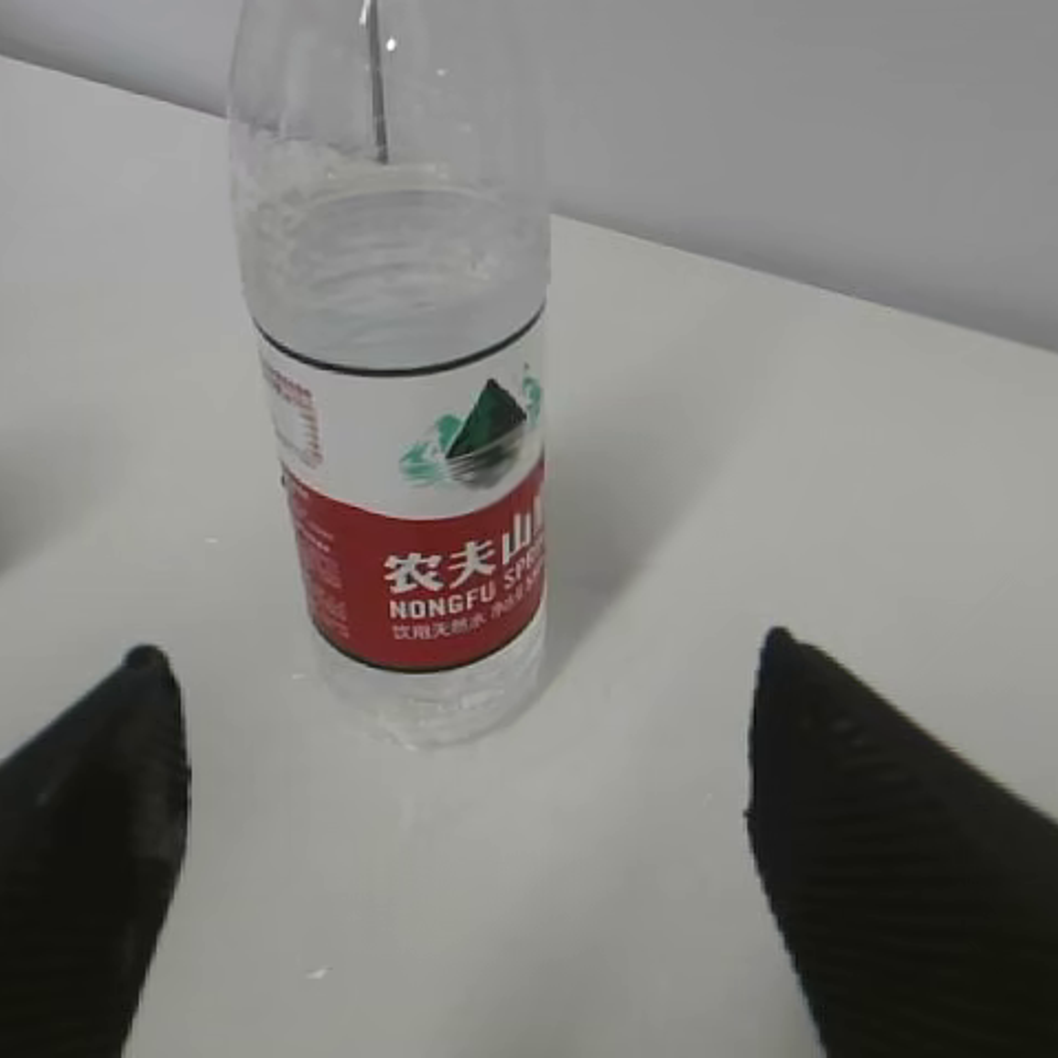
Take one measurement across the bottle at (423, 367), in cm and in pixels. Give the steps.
Actual span ≈ 5.8 cm
Endpoints: (264, 377), (540, 361)
Apparent span = √((540 − 264)² + (377 − 361)²) = 276 px
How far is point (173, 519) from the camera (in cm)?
36.8
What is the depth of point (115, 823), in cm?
9.8
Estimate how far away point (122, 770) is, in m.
0.099
